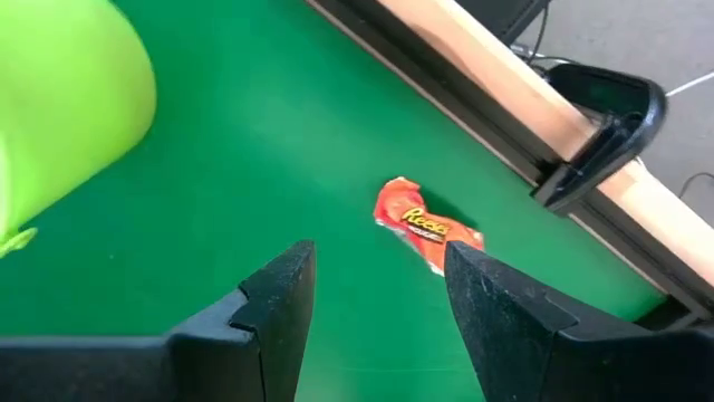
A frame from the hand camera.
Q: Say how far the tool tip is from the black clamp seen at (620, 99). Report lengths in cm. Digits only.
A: 17.4
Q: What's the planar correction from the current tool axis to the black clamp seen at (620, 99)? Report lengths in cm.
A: 13.4 to the right / 3.8 up
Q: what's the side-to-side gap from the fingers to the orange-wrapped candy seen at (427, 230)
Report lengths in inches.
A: 1.3 to the right
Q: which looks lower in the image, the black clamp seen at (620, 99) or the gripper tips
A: the gripper tips
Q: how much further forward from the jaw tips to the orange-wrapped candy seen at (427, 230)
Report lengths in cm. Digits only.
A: 10.4
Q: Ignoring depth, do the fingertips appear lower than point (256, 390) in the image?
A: no
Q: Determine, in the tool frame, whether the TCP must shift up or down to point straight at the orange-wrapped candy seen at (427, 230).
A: down
